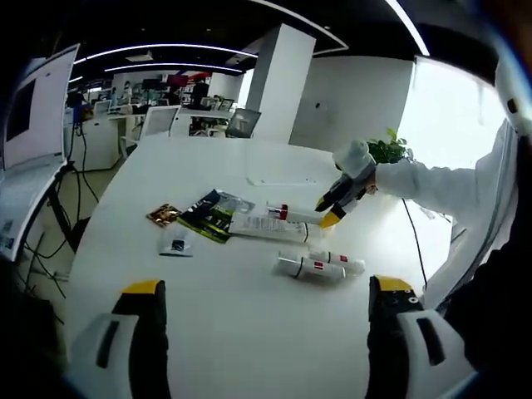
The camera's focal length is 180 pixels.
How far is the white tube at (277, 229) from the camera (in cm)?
36.6
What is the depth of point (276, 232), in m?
0.33
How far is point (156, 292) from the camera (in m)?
0.08
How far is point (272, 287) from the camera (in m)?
0.24
